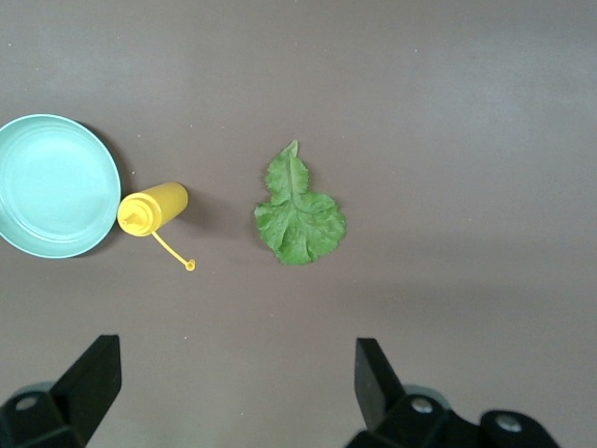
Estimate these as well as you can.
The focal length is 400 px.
Counting only the direction the gripper points, the yellow squeeze bottle is ahead of the jaw tips by 26 cm.
The lateral offset of the green lettuce leaf from the gripper fingertips is 6 cm to the right.
The yellow squeeze bottle lies to the gripper's left.
In the gripper's forward direction, the gap from the tips to the green lettuce leaf measures 40 cm.
